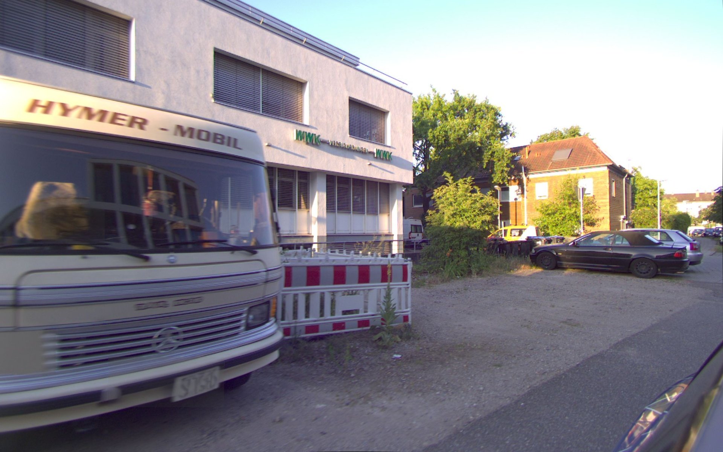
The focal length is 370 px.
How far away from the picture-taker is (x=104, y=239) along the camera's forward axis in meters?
2.54

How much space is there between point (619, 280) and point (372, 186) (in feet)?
37.1

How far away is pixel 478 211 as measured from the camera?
12081 mm

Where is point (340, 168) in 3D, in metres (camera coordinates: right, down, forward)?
(-0.71, -2.21, 16.22)

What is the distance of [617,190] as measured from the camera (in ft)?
94.0

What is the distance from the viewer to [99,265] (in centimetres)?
228

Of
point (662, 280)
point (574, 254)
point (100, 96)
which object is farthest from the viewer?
point (574, 254)

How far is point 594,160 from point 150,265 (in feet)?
106

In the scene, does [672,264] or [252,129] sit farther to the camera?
[672,264]

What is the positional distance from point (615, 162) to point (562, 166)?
3.37m

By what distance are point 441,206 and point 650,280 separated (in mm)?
5954

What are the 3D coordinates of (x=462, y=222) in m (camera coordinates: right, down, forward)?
(3.27, 0.01, 11.54)

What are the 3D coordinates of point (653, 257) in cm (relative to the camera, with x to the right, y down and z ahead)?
(866, 101, 1090)

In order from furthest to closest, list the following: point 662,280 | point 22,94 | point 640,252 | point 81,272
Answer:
point 640,252, point 662,280, point 22,94, point 81,272

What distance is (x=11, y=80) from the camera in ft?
7.76

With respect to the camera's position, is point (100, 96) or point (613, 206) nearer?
point (100, 96)

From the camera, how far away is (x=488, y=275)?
11.4m

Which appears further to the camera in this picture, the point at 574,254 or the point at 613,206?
the point at 613,206

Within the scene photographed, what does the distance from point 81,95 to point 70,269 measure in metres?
1.16

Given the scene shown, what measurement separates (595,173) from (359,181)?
20.1 metres

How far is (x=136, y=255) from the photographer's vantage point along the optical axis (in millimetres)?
2406

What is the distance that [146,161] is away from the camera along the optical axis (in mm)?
2878

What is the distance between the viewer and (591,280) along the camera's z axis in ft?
33.7
